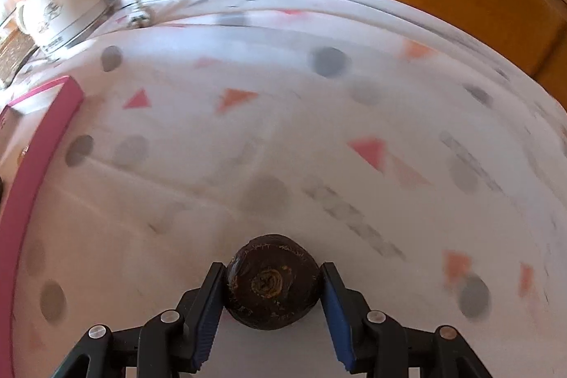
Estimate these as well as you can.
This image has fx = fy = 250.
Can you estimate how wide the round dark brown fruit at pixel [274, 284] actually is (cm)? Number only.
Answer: 4.0
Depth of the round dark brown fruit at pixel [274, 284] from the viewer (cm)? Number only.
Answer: 10.0
